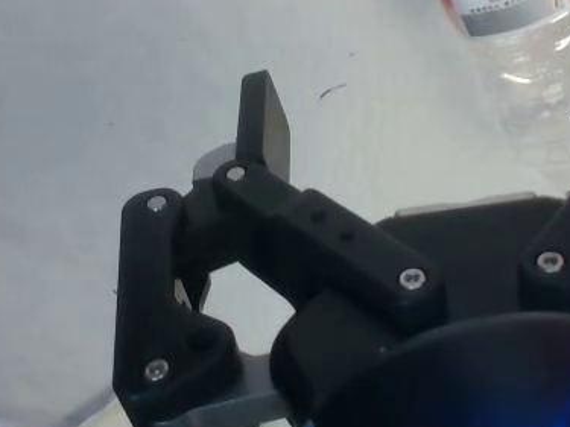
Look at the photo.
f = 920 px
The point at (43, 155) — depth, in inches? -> 20.2 in
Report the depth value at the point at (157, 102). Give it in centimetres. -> 48.1 cm
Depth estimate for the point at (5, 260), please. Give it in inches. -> 22.8 in
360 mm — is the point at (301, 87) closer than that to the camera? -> no
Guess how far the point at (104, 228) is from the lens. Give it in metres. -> 0.554 m
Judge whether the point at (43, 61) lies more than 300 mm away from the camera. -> yes
